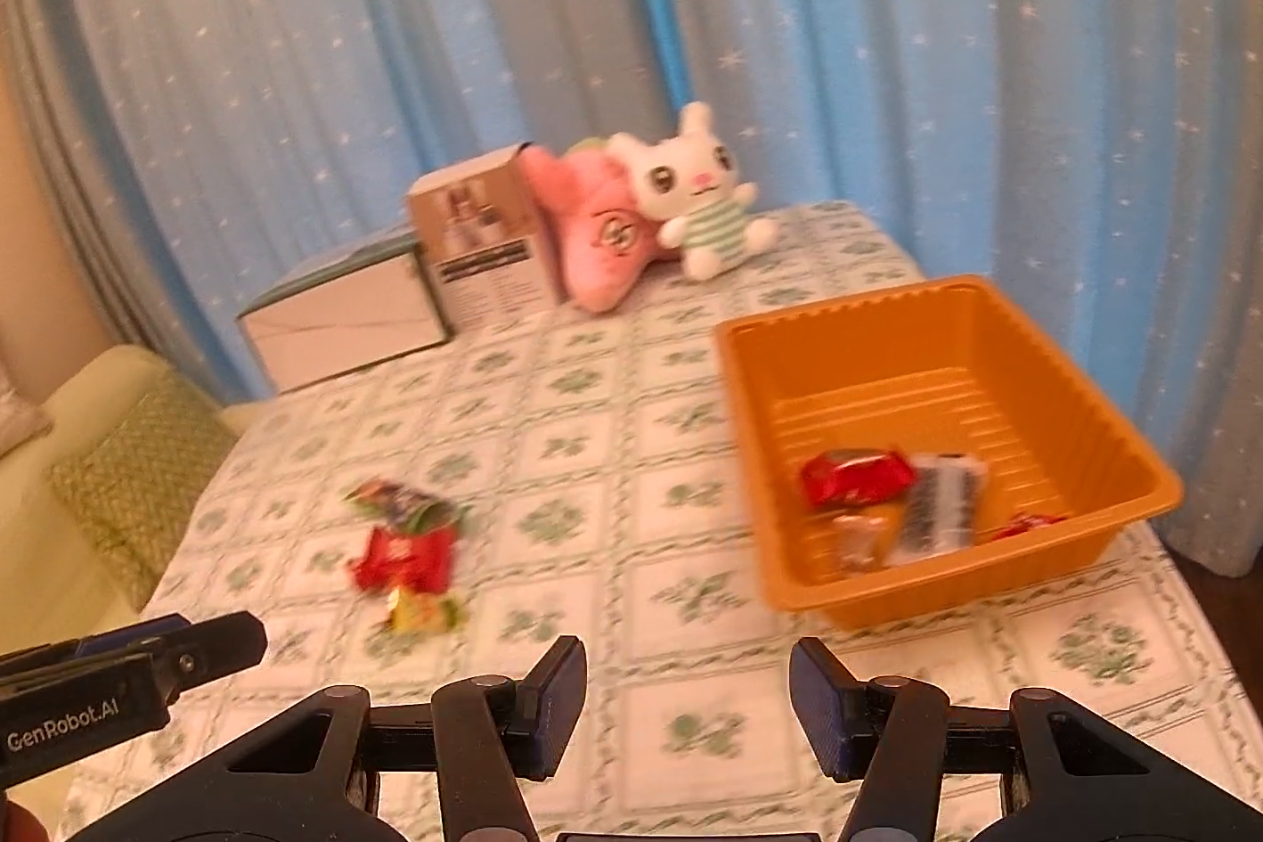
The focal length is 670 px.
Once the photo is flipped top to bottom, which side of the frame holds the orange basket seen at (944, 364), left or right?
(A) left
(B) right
(B)
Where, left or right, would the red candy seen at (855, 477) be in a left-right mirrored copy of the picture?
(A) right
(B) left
(B)
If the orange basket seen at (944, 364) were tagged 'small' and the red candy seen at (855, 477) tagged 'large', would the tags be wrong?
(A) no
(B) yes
(B)
